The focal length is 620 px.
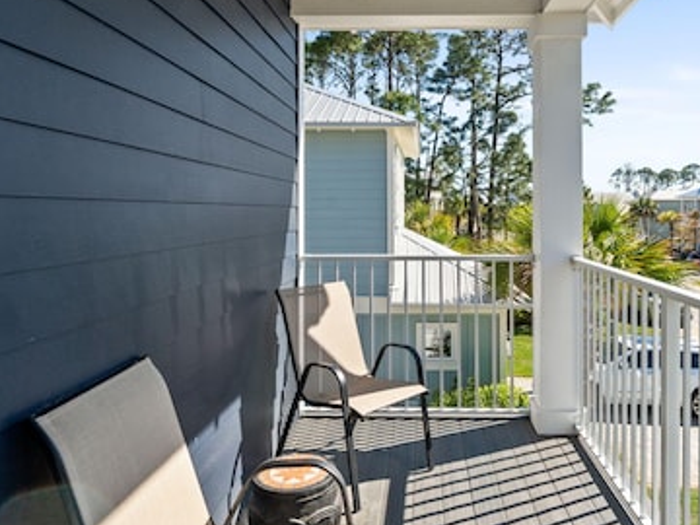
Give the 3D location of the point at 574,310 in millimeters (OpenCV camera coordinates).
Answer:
(1332, 280, 3585)

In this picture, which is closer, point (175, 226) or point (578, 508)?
point (175, 226)

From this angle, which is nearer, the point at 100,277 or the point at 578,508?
the point at 100,277

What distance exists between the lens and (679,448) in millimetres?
2328

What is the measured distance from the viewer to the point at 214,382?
250 cm

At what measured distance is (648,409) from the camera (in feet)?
8.79

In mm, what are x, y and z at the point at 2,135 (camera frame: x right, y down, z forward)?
(-632, -239, 1215)

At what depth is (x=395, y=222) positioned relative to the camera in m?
8.35

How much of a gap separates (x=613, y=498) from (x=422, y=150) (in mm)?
15313

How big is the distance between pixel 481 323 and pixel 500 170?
9929mm

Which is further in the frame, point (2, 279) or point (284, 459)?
point (284, 459)

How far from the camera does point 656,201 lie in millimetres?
33791

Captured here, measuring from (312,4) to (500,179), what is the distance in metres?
14.2

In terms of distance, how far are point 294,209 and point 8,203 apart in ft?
8.85

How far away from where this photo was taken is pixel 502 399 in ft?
21.0

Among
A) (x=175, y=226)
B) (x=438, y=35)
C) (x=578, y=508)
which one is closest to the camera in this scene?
(x=175, y=226)

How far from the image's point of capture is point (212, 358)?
2473mm

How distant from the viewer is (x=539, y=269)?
11.9ft

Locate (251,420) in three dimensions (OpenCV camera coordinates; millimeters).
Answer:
(-443, 734, 3061)

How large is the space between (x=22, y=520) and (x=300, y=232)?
2.81 meters

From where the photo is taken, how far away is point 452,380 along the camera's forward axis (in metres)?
8.28

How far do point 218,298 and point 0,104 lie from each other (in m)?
1.37

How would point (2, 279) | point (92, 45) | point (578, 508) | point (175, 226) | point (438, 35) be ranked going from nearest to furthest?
point (2, 279)
point (92, 45)
point (175, 226)
point (578, 508)
point (438, 35)
